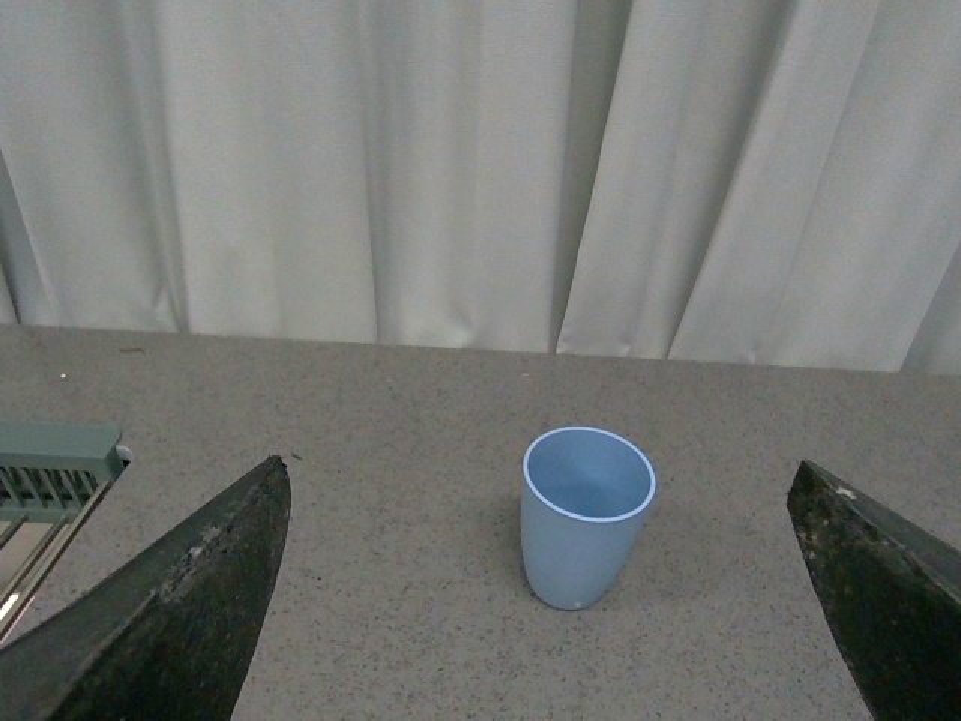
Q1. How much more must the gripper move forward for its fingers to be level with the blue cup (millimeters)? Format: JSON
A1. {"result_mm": 234}

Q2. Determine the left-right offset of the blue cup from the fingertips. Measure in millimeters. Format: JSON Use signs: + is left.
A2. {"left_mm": -64}

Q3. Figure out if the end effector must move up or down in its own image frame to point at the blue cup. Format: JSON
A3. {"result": "down"}

